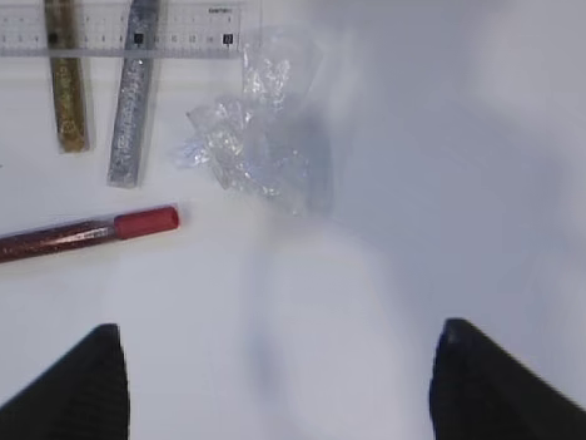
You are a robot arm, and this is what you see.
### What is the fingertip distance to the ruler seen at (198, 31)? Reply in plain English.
Looks like 25.5 cm.

